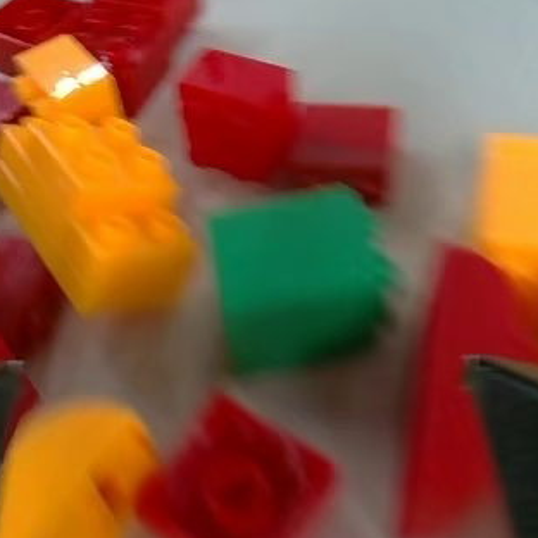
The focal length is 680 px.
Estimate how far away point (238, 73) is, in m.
0.192
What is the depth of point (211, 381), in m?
0.170
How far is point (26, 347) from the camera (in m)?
0.174
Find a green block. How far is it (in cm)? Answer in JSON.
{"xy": [302, 273], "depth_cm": 15.0}
